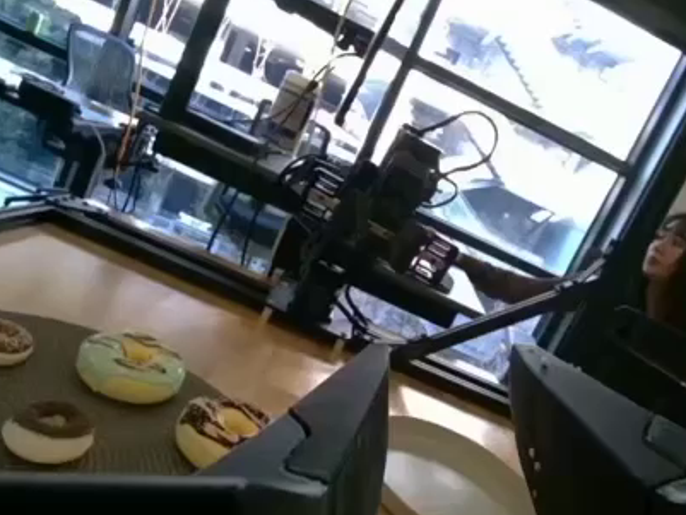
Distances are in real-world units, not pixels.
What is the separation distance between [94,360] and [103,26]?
246.4 centimetres

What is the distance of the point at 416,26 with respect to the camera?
8.046 feet

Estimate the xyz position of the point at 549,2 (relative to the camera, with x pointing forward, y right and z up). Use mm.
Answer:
(2385, 916, 1126)

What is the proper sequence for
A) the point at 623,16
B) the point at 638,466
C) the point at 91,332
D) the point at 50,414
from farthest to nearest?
the point at 623,16 > the point at 91,332 > the point at 50,414 > the point at 638,466

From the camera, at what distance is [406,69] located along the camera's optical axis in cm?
251.4

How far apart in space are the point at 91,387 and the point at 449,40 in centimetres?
238.6

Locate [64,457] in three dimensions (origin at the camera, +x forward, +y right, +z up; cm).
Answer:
(35.6, -17.3, -12.5)

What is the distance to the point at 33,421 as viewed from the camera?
1.200 ft

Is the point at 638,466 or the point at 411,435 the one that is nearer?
the point at 638,466

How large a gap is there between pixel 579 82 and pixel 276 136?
1752mm

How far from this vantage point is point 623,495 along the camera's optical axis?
0.060 m

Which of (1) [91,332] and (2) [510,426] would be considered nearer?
(1) [91,332]

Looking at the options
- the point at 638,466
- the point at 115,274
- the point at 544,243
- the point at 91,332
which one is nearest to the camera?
the point at 638,466

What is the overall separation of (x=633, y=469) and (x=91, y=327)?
0.557 metres

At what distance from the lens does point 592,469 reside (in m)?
0.068

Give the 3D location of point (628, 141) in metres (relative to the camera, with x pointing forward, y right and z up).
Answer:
(2.465, 1.324, 0.539)

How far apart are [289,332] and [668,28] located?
2.220 m

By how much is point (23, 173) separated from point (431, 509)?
2677 millimetres

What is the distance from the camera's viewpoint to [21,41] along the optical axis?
2.473m

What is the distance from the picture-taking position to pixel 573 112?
247.3 cm

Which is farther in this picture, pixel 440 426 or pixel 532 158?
pixel 532 158

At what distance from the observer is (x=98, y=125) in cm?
161.4

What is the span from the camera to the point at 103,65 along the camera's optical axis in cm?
230.8
